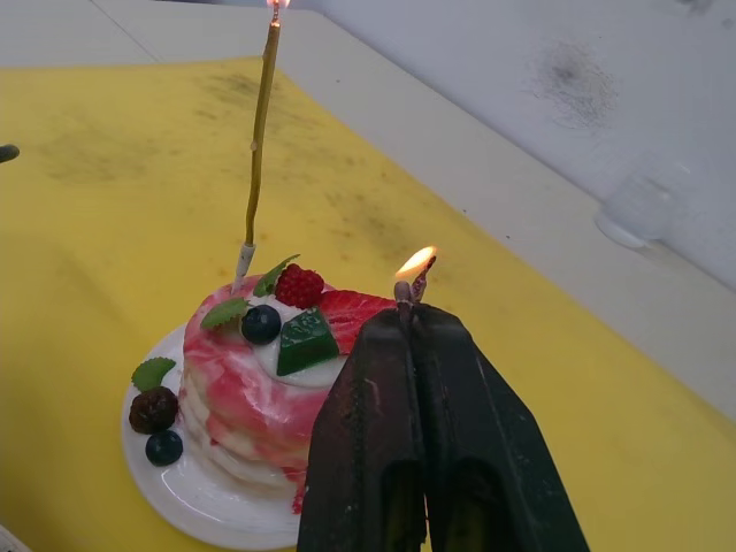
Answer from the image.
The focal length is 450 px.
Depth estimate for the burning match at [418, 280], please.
approximately 4.6 inches
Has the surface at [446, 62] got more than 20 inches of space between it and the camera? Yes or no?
yes
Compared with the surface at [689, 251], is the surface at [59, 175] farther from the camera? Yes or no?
no
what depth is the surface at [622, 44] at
approximately 20.8 inches
